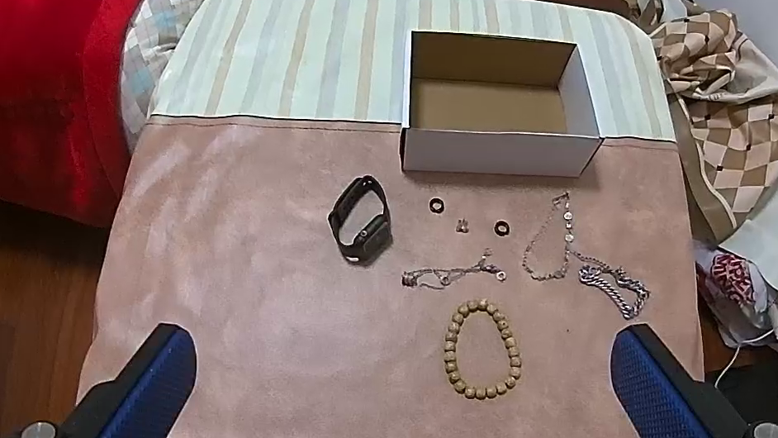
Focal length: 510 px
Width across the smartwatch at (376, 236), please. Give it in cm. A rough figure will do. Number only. 5
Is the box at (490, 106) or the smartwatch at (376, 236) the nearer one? smartwatch
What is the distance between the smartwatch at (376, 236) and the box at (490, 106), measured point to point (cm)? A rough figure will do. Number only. 19
